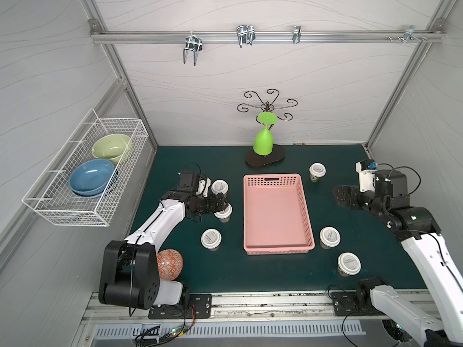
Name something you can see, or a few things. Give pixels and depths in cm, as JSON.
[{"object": "blue bowl", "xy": [90, 178], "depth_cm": 66.4}, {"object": "bronze scroll stand rod", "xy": [270, 109], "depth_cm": 93.9}, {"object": "metal hook", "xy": [409, 33], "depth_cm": 78.2}, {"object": "white slotted cable duct", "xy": [246, 328], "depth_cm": 71.4}, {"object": "green upside-down wine glass", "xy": [263, 141], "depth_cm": 92.4}, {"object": "aluminium base rail", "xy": [224, 305], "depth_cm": 76.3}]
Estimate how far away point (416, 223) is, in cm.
47.7
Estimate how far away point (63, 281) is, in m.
0.658
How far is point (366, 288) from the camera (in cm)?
66.1
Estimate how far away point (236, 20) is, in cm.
81.3
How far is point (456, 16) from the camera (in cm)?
76.7
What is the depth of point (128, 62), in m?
0.918
